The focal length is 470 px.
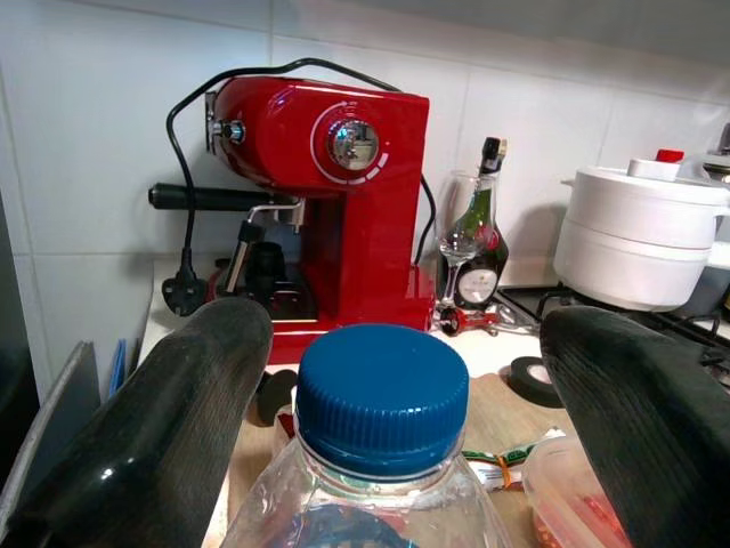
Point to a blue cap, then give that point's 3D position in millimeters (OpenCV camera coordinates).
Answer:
[381, 394], at (2, 18, 73)

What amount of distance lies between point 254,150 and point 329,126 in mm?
69

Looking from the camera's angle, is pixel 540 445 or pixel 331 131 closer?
pixel 540 445

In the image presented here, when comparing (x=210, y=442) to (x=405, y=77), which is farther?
(x=405, y=77)

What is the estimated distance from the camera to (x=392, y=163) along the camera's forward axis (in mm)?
446

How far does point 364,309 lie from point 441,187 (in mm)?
294

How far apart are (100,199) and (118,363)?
219 millimetres

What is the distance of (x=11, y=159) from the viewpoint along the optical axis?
51.6 centimetres

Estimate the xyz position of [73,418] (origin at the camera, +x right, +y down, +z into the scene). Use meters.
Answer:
(-0.338, 0.156, 0.523)

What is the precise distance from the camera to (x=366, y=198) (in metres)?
0.453

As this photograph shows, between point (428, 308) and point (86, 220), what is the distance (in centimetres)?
43.1

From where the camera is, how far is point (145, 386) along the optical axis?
0.064m

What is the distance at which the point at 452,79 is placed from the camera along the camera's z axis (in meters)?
0.659

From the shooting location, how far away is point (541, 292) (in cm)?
73.1

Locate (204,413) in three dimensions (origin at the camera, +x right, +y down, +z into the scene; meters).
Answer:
(-0.025, 0.020, 0.070)

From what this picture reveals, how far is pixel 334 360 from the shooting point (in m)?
0.080

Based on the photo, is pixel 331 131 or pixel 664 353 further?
pixel 331 131

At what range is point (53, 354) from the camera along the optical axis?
0.607m
